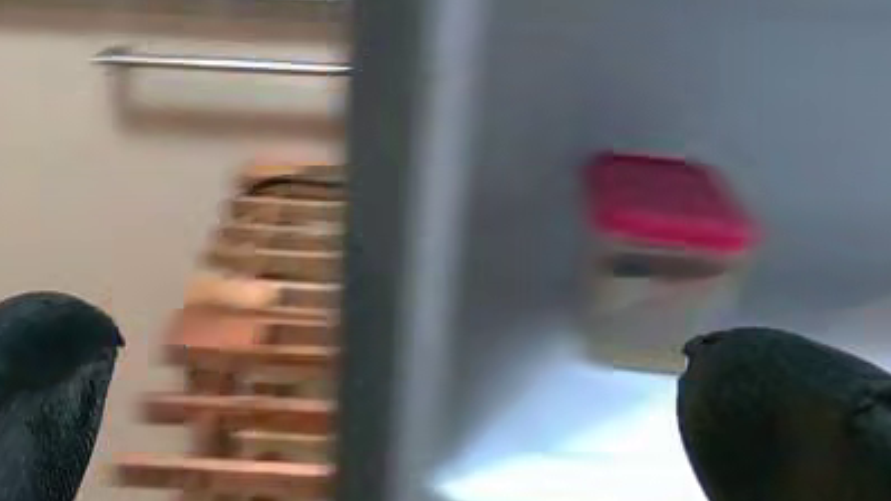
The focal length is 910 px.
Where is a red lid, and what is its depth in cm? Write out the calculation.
Pixel: (643, 200)
Edges: (586, 193), (744, 211)
Size in pixels = √((744 - 586)² + (211 - 193)²) = 159 px
Physical size ≈ 6.2 cm
Distance from the camera = focal length · physical size / size in pixels = 910 · 6.2 / 159 = 35.5 cm
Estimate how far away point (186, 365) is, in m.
0.467
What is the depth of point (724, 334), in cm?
9.7
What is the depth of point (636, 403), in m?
0.363
